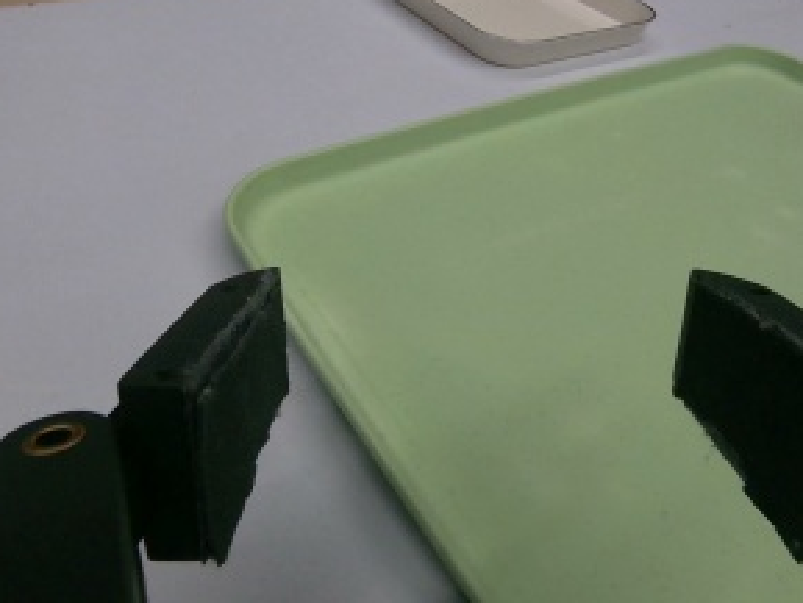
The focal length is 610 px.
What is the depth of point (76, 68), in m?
0.314
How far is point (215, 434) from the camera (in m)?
0.070
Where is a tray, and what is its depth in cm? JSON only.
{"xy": [523, 9], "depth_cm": 44.3}
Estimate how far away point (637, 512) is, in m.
0.164
